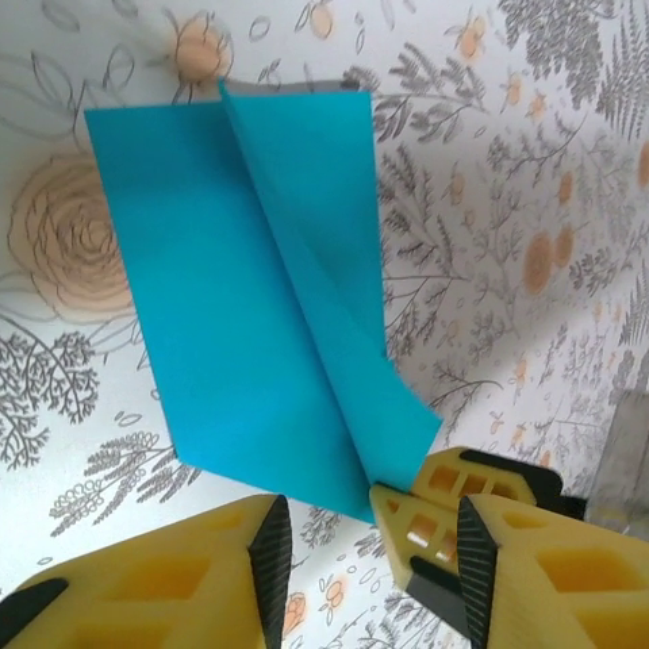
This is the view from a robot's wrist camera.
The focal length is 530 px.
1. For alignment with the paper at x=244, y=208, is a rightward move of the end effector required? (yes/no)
no
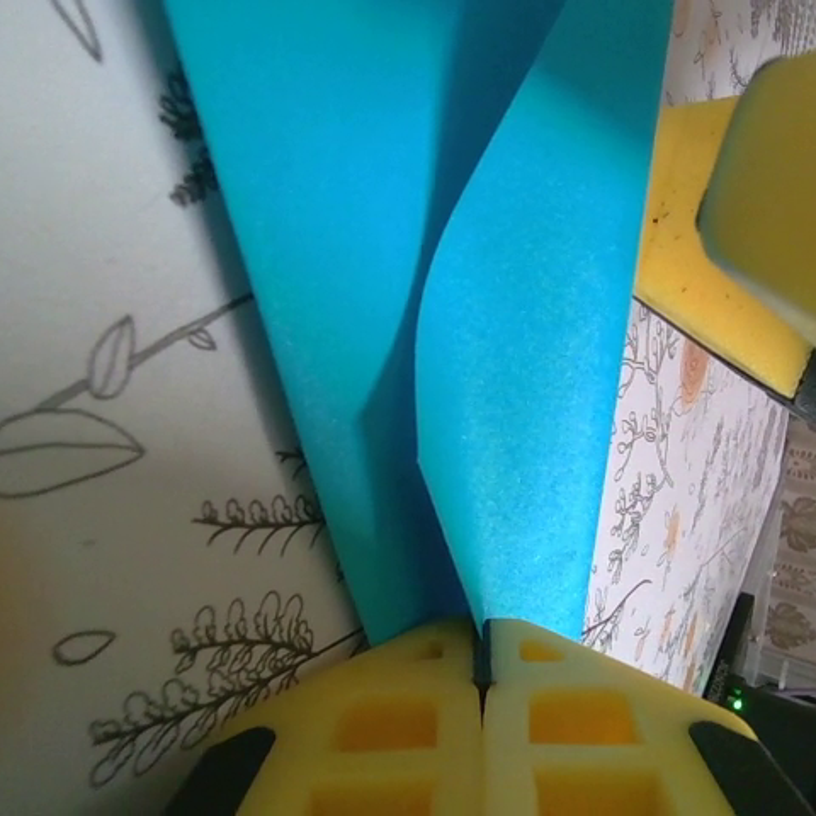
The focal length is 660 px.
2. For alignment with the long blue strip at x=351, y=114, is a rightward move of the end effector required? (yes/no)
no
